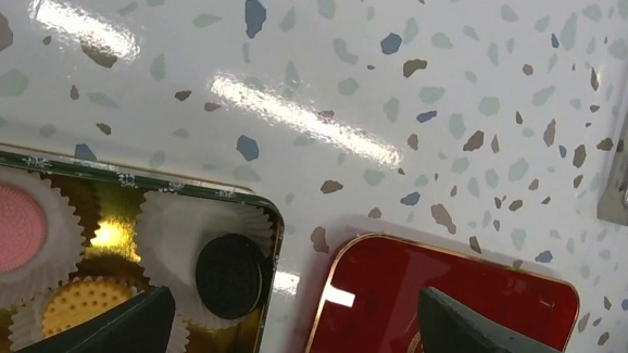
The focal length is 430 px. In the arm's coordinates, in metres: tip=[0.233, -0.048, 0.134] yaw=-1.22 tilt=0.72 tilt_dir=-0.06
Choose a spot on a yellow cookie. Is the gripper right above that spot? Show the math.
Yellow cookie: pixel (78, 302)
Spot straight below the gripper: (244, 240)
Gap right in the image ≈ -0.085 m
Gap up in the image ≈ -0.031 m
Image right, in the arm's axes = (cos(yaw), sin(yaw)) = (cos(-1.22), sin(-1.22)) = (0.344, -0.939)
Image up, in the arm's axes = (-sin(yaw), cos(yaw)) = (0.939, 0.344)
Move = gap right · image right + gap up · image up = -0.085 · (0.344, -0.939) + (-0.031) · (0.939, 0.344) = (-0.058, 0.069) m
Target = tip + move = (0.233, -0.048) + (-0.058, 0.069) = (0.175, 0.021) m
Length of the move = √((-0.058)² + 0.069²) = 0.090 m
Lined up (within 0.02 m)? 0.090 ≥ 0.02, so no
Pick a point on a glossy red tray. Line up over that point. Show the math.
Glossy red tray: pixel (364, 345)
Spot straight below the gripper: (244, 240)
Gap right in the image ≈ 0.093 m
Gap up in the image ≈ -0.093 m
Image right, in the arm's axes = (cos(yaw), sin(yaw)) = (cos(-1.22), sin(-1.22)) = (0.344, -0.939)
Image up, in the arm's axes = (-sin(yaw), cos(yaw)) = (0.939, 0.344)
Move = gap right · image right + gap up · image up = 0.093 · (0.344, -0.939) + (-0.093) · (0.939, 0.344) = (-0.055, -0.119) m
Target = tip + move = (0.233, -0.048) + (-0.055, -0.119) = (0.178, -0.167) m
Length of the move = √((-0.055)² + (-0.119)²) = 0.131 m
Lined up before the move (within 0.02 m)? 0.131 ≥ 0.02, so no
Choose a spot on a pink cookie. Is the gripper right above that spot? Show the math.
Pink cookie: pixel (3, 222)
Spot straight below the gripper: (244, 240)
Gap right in the image ≈ -0.113 m
Gap up in the image ≈ 0.014 m
Image right, in the arm's axes = (cos(yaw), sin(yaw)) = (cos(-1.22), sin(-1.22)) = (0.344, -0.939)
Image up, in the arm's axes = (-sin(yaw), cos(yaw)) = (0.939, 0.344)
Move = gap right · image right + gap up · image up = -0.113 · (0.344, -0.939) + 0.014 · (0.939, 0.344) = (-0.026, 0.111) m
Target = tip + move = (0.233, -0.048) + (-0.026, 0.111) = (0.207, 0.063) m
Length of the move = √((-0.026)² + 0.111²) = 0.114 m
Lined up (within 0.02 m)? 0.114 ≥ 0.02, so no
